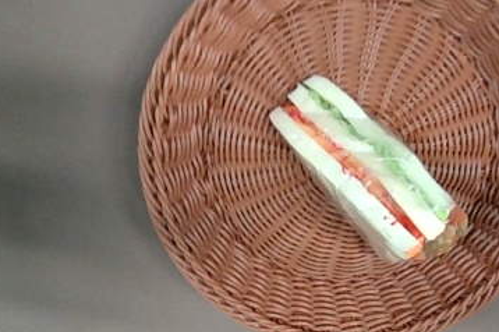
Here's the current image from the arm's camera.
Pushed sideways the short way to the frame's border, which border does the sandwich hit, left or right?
Right

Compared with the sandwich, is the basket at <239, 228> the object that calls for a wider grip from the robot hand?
Yes

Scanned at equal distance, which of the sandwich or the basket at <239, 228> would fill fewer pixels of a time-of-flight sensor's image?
The sandwich

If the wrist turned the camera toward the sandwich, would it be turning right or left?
Right

